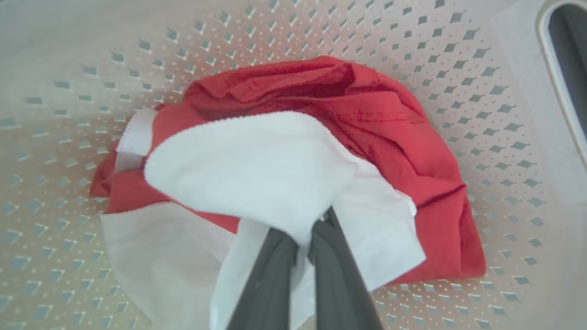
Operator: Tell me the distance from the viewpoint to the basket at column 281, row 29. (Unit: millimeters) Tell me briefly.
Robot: Around 170 mm.
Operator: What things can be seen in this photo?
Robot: A pale perforated basket holding red and white cloth items, with dark gripper fingers gripping a white cloth.
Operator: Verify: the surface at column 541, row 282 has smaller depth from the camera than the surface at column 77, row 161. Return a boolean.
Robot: True
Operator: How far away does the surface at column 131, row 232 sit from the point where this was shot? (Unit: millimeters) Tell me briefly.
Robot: 169 mm or so.
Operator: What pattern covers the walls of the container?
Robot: Rows of small diamond-shaped holes
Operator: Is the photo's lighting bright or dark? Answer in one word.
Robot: Bright
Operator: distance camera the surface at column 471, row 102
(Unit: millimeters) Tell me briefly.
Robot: It's roughly 166 mm from the lens.
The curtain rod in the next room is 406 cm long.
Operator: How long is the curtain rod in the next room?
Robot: The curtain rod in the next room is 406 cm long.
